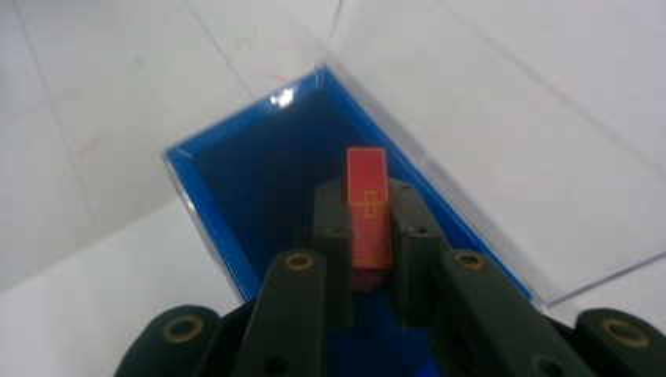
### Camera-to-spot at 124,308 range?
I'd estimate 5.3 inches.

### Identify whichever of the spot at 371,297 and the spot at 87,38 lies farther from the camera.
The spot at 87,38 is farther.

### Find the box. Give the pixel, then the depth in inches.
267,168, 5.6 inches

### What's the distance to the thin red block from the camera position?
The depth is 3.6 inches.

